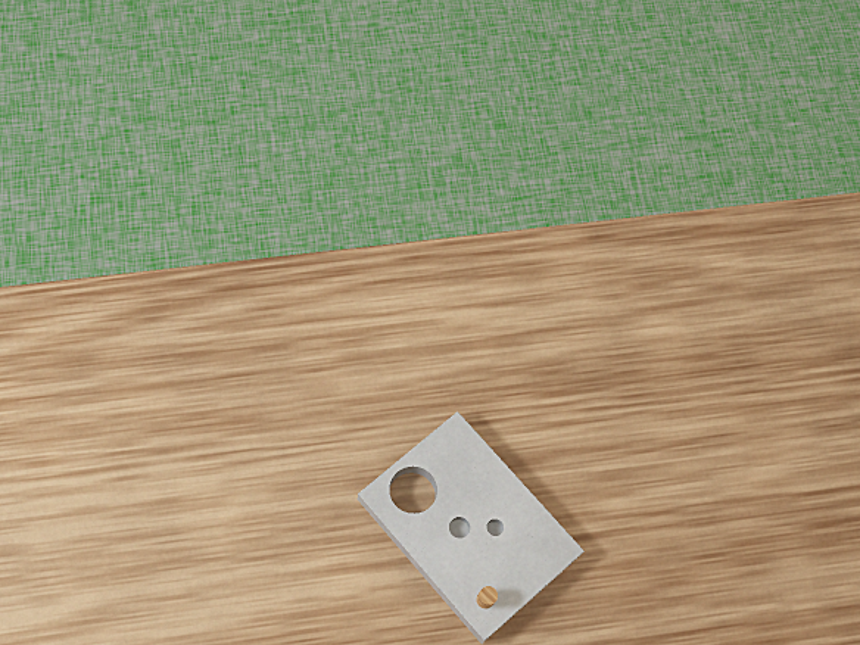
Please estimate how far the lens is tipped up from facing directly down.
22 degrees
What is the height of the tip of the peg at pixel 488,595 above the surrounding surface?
1.8 cm
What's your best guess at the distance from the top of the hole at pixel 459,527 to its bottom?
0.9 cm
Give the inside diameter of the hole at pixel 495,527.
1.2 cm
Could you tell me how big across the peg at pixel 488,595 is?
1.2 cm
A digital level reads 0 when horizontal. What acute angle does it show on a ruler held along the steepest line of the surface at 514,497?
0 degrees
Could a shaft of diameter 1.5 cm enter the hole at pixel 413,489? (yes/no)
Yes
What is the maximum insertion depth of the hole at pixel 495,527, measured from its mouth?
0.9 cm
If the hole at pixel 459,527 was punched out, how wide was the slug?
1.5 cm
